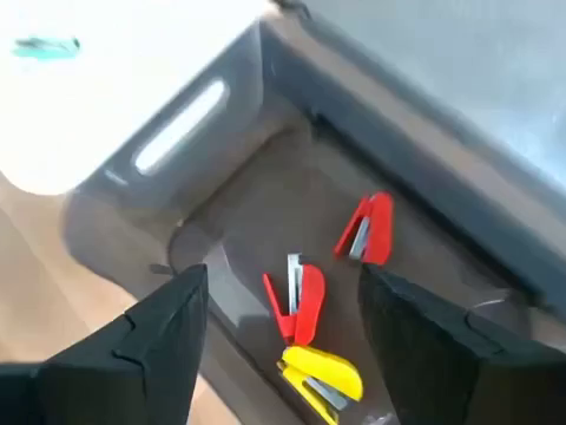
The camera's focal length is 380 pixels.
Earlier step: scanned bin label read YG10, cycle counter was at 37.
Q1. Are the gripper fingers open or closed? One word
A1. Open

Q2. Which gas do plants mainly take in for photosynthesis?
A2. Carbon dioxide

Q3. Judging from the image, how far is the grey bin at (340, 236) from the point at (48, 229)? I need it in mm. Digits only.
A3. 183

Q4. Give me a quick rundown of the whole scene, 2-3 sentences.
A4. The camera looks down past two dark gripper fingers into a dark grey bin with small red and yellow stapler-like items in it. There's a white surface at the upper left with a small teal item on it, and a pale grey surface at the upper right. A tan surface shows at the lower left.

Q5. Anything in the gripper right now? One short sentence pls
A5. No, the jaws are open and nothing is gripped between them.

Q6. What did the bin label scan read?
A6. YG10

